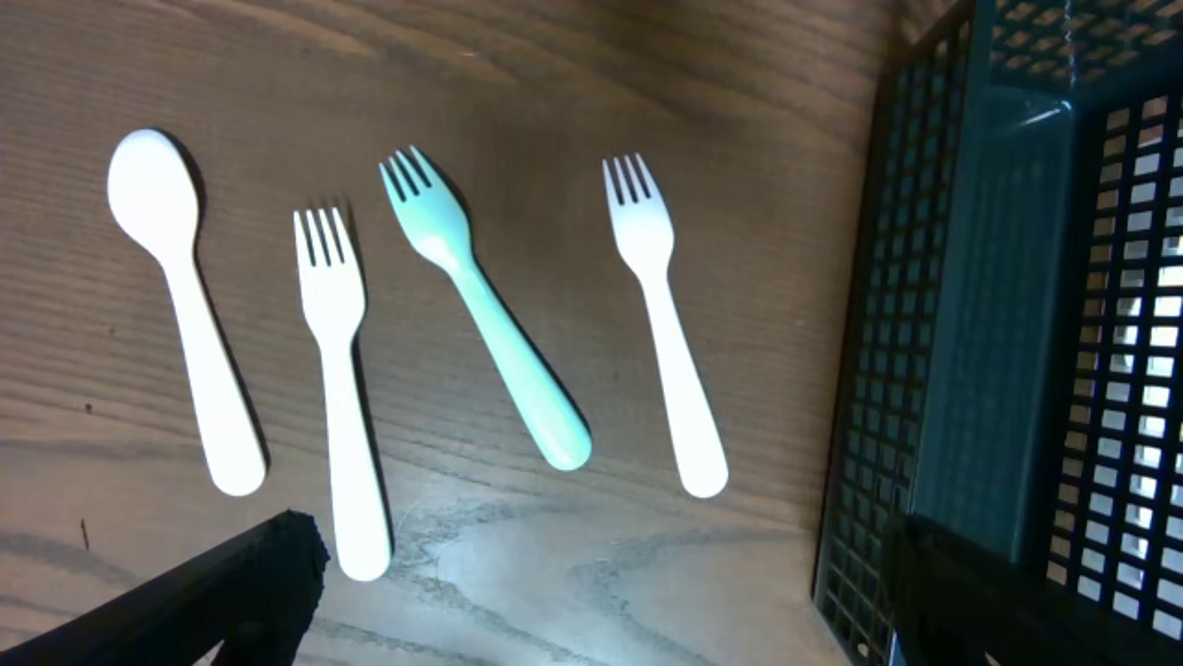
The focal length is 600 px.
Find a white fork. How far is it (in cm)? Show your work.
Location: (329, 271)
Opposite edges: (322, 209), (368, 580)
Size in the image = √((368 - 322)² + (580 - 209)²) = 374 px
Physical size ≈ 16.4 cm
Distance = focal length × physical size / size in the image = 600 × 16.4 / 374 = 26.3 cm
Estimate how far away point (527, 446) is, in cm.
27.2
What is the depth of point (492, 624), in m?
0.272
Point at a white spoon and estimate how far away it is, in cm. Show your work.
Location: (150, 184)
Opposite edges: (131, 134), (250, 492)
Size in the image = √((250 - 131)² + (492 - 134)²) = 377 px
Physical size ≈ 16.0 cm
Distance = focal length × physical size / size in the image = 600 × 16.0 / 377 = 25.5 cm
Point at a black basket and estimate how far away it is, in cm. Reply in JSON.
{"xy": [1008, 413], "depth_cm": 28.8}
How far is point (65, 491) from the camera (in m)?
0.254
